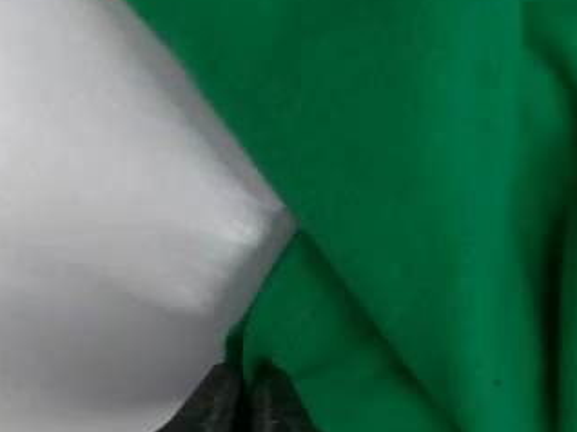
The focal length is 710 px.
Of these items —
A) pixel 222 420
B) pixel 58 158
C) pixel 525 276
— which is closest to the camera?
pixel 222 420

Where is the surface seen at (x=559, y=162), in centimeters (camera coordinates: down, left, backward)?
(-1.1, -5.5, -14.6)

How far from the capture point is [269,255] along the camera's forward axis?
0.143m

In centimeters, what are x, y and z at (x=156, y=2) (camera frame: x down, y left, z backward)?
(-3.5, 2.2, -12.3)

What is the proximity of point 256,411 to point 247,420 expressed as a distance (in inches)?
0.47

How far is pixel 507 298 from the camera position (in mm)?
147

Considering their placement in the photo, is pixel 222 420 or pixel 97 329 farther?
pixel 97 329

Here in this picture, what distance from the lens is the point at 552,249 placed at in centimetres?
15.1

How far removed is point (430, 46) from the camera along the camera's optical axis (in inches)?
5.04

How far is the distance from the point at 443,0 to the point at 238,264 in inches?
2.39

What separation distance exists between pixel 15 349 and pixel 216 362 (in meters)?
0.040

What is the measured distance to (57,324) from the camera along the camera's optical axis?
0.134 metres

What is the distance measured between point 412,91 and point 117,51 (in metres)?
0.052

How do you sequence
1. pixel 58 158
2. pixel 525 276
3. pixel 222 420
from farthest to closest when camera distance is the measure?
pixel 525 276 > pixel 58 158 > pixel 222 420

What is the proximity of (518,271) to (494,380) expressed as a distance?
23mm

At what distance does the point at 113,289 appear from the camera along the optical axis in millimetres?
136

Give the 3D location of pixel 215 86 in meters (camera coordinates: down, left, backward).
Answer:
(-0.023, 0.013, -0.129)

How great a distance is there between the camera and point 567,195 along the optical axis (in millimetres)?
148

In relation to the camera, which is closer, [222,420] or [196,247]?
[222,420]

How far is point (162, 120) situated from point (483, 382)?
0.083m

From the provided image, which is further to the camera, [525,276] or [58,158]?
[525,276]

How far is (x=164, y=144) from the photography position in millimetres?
132

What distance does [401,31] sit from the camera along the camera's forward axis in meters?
0.127
